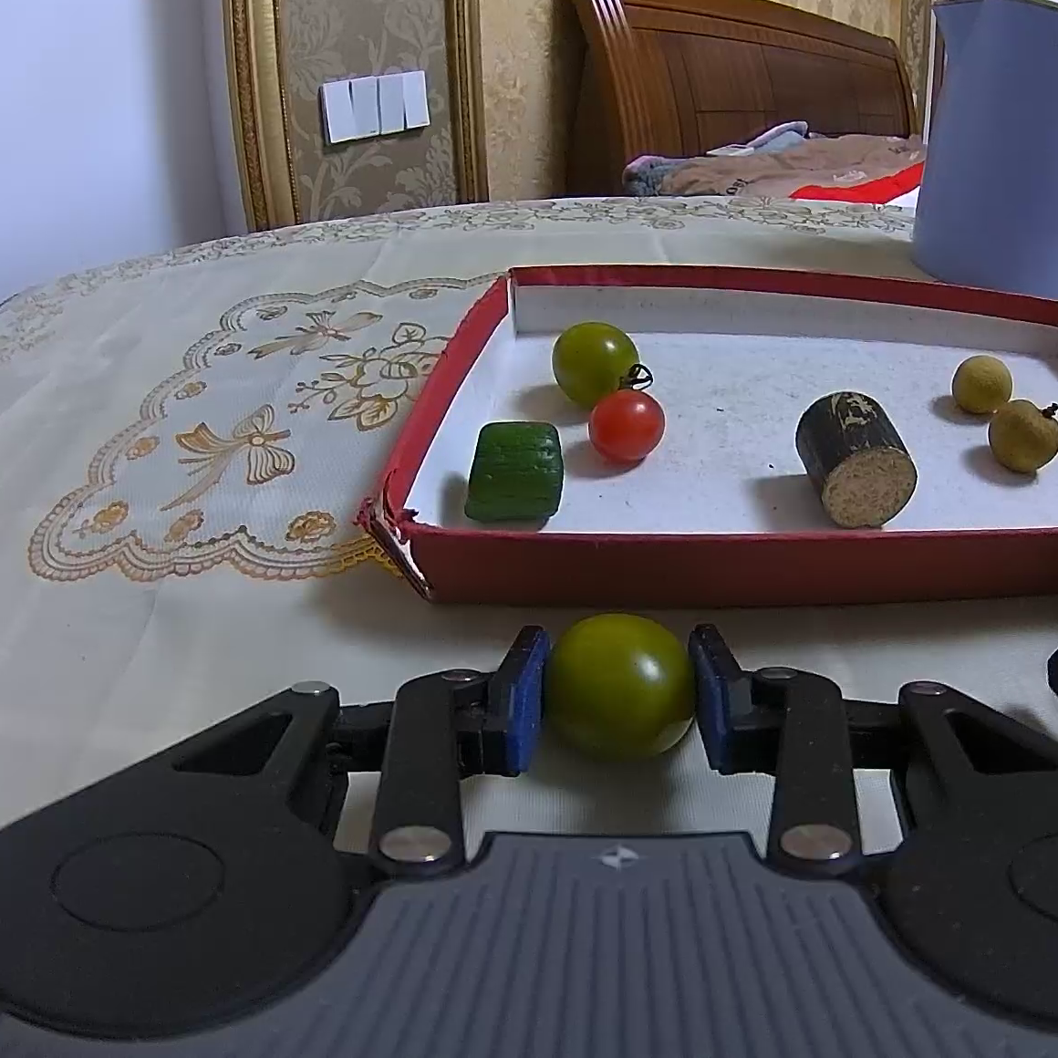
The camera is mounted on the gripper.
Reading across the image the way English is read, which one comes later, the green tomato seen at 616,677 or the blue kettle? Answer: The blue kettle.
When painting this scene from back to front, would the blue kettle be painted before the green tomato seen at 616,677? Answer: Yes.
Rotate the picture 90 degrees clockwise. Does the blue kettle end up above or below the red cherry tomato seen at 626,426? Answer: Below.
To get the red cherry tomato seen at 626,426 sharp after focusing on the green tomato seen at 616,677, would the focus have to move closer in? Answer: No.
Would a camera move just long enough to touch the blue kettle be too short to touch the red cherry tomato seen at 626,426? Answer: No.
